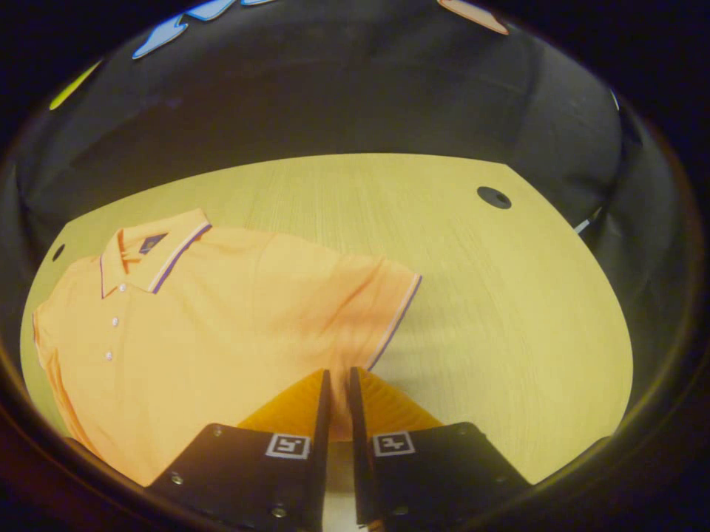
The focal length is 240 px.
Measured from the camera, the closer of the spot at pixel column 268, row 362 and the spot at pixel column 268, row 314 is the spot at pixel column 268, row 362.
Measured from the camera, the spot at pixel column 222, row 132 is 276 mm away.
Seen from the camera, the spot at pixel column 384, row 97 lies at a depth of 267 mm.
The estimated depth of the spot at pixel column 183, row 287 from the camera is 175 mm.
